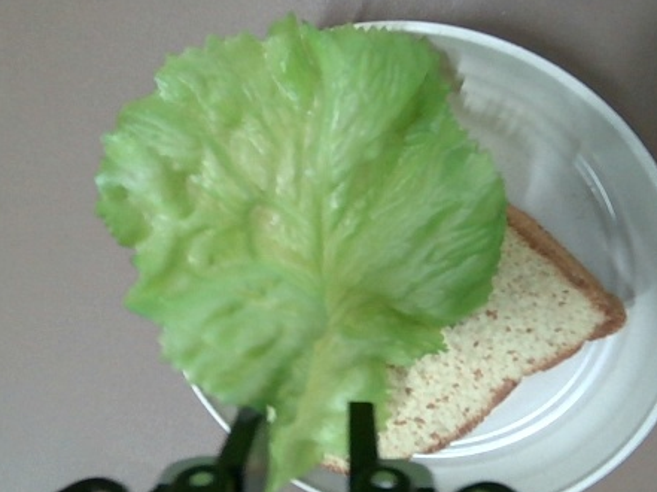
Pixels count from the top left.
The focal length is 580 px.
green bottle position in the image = no green bottle in this image
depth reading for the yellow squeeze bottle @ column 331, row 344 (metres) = not found
pixel of the lettuce = column 307, row 227
